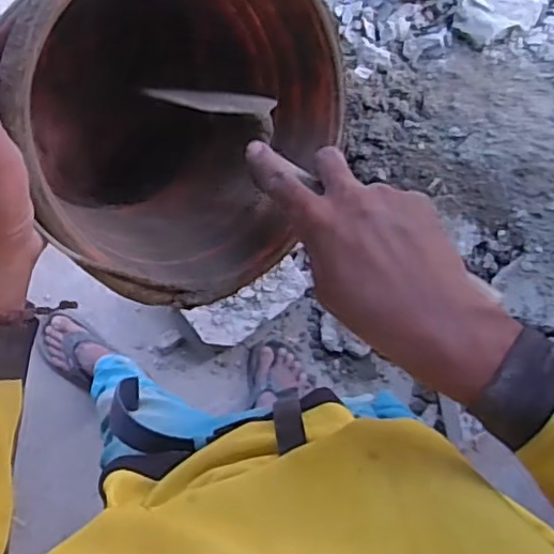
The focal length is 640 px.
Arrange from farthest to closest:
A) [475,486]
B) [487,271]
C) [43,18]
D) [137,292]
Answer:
1. [487,271]
2. [137,292]
3. [475,486]
4. [43,18]

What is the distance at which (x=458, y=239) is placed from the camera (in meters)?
1.263

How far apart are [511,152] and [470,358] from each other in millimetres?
1028

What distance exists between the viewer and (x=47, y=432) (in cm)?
133.4

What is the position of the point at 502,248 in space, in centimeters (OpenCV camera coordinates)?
(42.0, -5.8, 123.6)

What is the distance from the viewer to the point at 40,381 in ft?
4.425

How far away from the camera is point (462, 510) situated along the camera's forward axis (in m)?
0.343

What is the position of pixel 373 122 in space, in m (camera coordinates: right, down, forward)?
(0.199, -0.323, 1.318)

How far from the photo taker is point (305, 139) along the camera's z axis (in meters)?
0.484

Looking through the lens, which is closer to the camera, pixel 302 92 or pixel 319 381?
pixel 302 92

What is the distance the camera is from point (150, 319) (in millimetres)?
1360

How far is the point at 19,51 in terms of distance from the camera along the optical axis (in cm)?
29.9

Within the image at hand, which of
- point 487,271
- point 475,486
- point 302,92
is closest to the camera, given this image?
point 475,486

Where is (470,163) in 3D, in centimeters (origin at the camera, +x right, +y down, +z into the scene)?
(37.8, -22.8, 127.4)

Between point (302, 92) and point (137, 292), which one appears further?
point (302, 92)

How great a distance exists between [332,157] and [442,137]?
979 millimetres

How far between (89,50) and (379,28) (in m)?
1.028

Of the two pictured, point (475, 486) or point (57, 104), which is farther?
point (57, 104)

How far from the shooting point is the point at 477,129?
1.284m

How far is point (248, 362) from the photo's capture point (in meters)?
1.351

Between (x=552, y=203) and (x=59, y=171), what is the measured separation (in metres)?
0.971

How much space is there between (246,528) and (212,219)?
0.218 meters

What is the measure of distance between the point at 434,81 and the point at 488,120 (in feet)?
0.469
